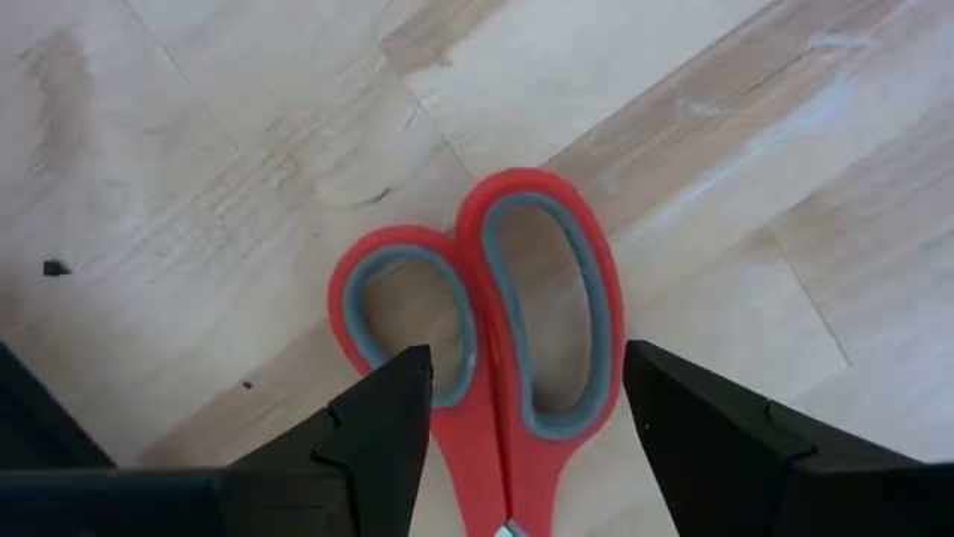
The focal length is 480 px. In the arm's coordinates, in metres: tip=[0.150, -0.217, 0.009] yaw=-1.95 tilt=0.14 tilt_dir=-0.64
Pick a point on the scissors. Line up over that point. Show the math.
Scissors: pixel (509, 445)
Going straight down, the gripper lands at: (522, 346)
Error right in the picture ≈ -0.003 m
Error up in the picture ≈ -0.026 m
Picture right, in the arm's axes = (cos(yaw), sin(yaw)) = (cos(-1.95), sin(-1.95)) = (-0.370, -0.929)
Picture up, in the arm's axes = (-sin(yaw), cos(yaw)) = (0.929, -0.370)
Move = error right × picture right + error up × picture up = -0.003 × (-0.370, -0.929) + (-0.026) × (0.929, -0.370) = (-0.023, 0.012) m
New position = tip + move = (0.150, -0.217) + (-0.023, 0.012) = (0.127, -0.205) m
Distance to move = √((-0.023)² + 0.012²) = 0.026 m
Already lined up (within 0.02 m)? 0.026 ≥ 0.02, so no
